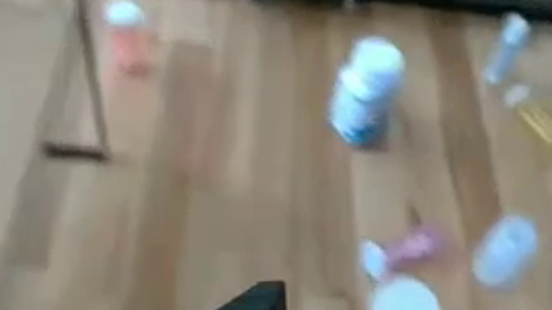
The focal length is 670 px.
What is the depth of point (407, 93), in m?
0.643
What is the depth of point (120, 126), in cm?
55.3
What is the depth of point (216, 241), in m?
0.510
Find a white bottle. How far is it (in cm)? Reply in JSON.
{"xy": [368, 81], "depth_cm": 54.0}
